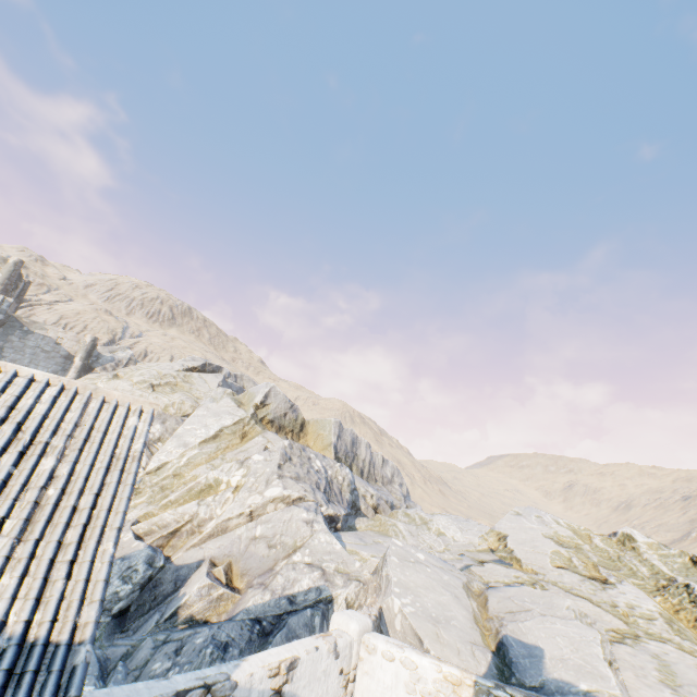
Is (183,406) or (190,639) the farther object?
(183,406)

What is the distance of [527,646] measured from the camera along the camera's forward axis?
7.98 metres

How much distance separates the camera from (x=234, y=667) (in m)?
5.29

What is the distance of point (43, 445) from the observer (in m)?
4.48

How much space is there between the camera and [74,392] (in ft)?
17.3

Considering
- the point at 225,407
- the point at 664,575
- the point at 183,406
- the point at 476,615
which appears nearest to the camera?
the point at 476,615

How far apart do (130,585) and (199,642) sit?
19.2ft

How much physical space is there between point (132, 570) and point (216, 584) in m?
3.90

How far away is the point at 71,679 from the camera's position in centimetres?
318

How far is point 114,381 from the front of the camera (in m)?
31.5

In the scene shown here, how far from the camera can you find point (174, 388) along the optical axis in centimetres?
3338

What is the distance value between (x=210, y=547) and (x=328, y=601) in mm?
6001

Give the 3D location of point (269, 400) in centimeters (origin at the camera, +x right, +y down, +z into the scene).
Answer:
(-644, 422, 2841)

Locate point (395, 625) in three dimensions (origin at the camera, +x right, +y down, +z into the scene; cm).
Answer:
(123, 721, 906)

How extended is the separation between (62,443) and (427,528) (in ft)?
58.6

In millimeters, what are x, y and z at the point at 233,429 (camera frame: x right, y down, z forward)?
(-8551, 6039, 25938)

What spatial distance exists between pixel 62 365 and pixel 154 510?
76.2 feet

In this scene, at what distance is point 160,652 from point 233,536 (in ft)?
17.4

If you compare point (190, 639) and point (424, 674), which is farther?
point (190, 639)

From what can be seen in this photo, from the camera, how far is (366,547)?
1570cm

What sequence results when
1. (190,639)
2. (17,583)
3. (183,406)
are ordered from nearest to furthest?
(17,583) < (190,639) < (183,406)

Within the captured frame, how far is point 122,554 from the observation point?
43.1ft

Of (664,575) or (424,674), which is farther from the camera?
(664,575)
